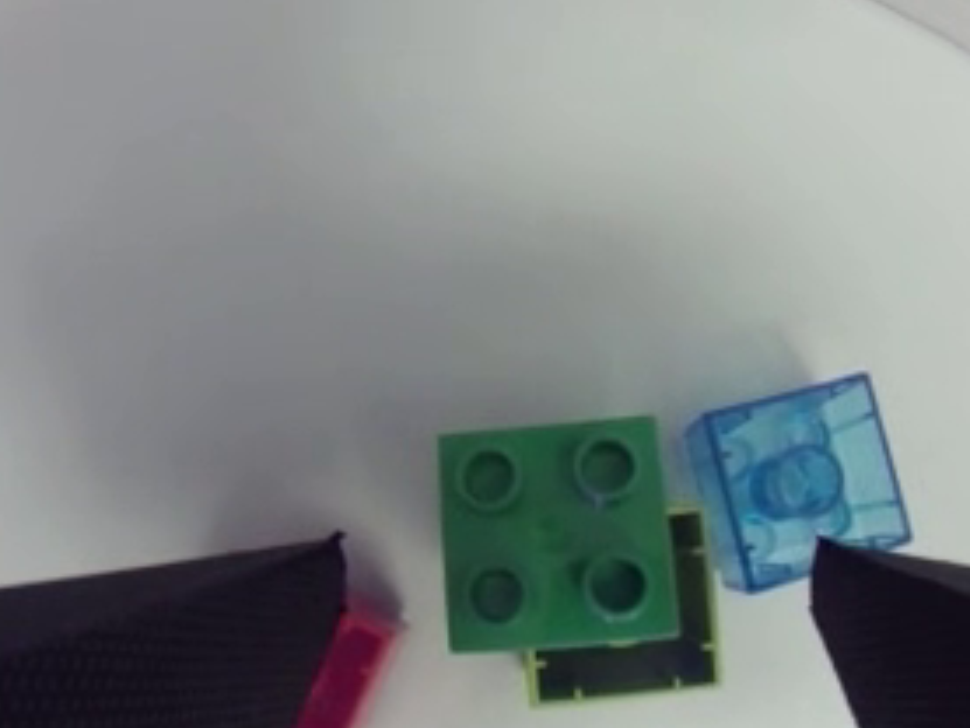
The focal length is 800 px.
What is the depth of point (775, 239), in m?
0.164
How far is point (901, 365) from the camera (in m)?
0.160
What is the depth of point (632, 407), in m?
0.154
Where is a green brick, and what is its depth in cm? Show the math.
Pixel: (555, 488)
Edge pixels: (444, 547), (664, 527)
Apparent size = √((664 - 444)² + (547 - 527)²) = 221 px
True size ≈ 3.0 cm
Distance from the camera = focal length · true size / apparent size = 800 · 3.0 / 221 = 10.9 cm
